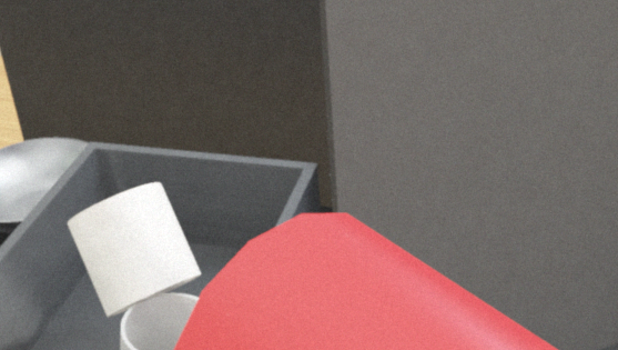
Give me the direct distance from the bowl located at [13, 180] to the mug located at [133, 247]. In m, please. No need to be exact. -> 0.4 m
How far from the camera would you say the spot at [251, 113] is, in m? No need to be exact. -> Approximately 1.4 m.
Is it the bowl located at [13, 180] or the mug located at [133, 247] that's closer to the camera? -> The mug, it seems.
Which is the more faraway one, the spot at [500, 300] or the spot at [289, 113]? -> I think the spot at [289, 113].
